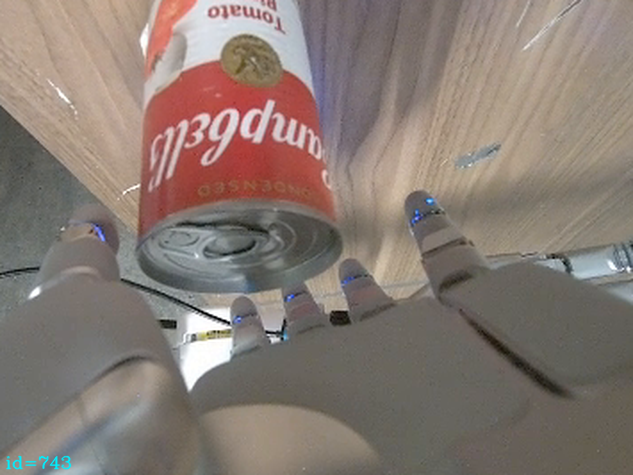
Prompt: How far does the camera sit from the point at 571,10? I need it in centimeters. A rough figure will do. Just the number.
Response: 20

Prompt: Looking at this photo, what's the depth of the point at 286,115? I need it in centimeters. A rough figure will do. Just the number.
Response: 12

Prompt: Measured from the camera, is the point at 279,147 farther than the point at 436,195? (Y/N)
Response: N

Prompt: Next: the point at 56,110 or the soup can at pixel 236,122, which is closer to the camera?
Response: soup can at pixel 236,122

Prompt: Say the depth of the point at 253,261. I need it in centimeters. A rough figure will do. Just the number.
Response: 14

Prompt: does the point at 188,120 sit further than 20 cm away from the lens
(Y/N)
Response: N

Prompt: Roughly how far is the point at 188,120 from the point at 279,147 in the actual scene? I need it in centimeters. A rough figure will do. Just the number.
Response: 3

